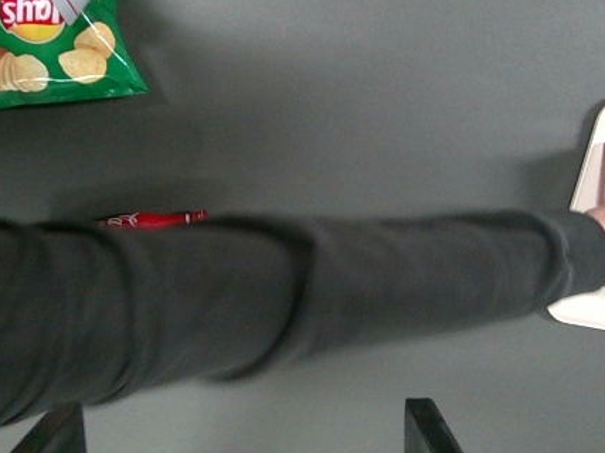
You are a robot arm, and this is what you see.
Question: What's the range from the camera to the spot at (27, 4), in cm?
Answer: 47.8 centimetres

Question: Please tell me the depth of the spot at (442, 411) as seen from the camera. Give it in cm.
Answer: 64.0 centimetres

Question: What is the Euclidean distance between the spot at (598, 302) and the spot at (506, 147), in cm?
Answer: 19.5 centimetres

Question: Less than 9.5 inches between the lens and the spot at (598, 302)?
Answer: no

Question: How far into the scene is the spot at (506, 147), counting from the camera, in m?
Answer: 0.581 metres

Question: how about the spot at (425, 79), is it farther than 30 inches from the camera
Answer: no

